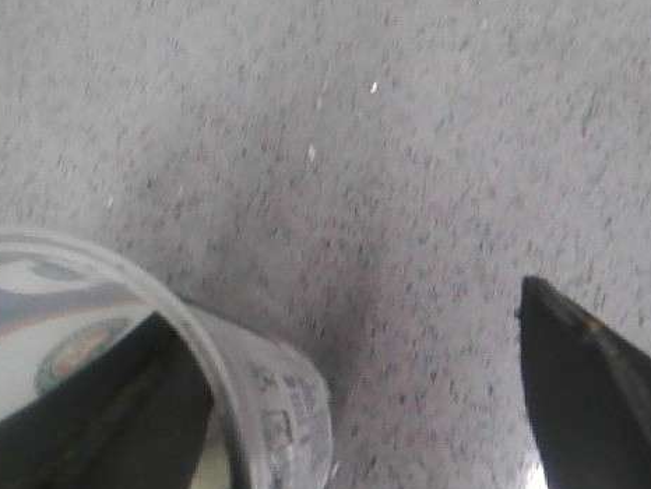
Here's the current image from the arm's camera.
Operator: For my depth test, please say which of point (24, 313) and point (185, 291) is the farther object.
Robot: point (185, 291)
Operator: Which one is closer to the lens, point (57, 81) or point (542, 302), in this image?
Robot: point (542, 302)
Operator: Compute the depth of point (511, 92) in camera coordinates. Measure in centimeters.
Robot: 31.2
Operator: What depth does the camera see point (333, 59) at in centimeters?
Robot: 32.8
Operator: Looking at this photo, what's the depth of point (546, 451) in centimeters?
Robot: 11.2
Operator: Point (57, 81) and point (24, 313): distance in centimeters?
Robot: 24.8
